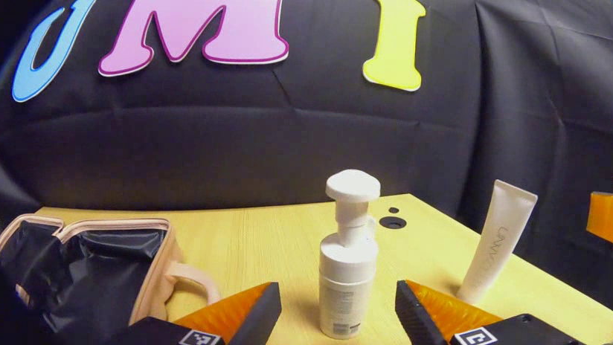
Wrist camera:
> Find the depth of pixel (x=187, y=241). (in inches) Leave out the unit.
14.7
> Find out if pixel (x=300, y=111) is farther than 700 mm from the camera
No.
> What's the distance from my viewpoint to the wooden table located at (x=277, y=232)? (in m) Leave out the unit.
0.427
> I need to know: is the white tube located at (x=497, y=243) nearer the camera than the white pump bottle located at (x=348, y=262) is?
No.
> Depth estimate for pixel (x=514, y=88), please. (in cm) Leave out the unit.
46.5
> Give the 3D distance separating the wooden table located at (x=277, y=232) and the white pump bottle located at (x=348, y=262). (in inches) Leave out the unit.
11.9
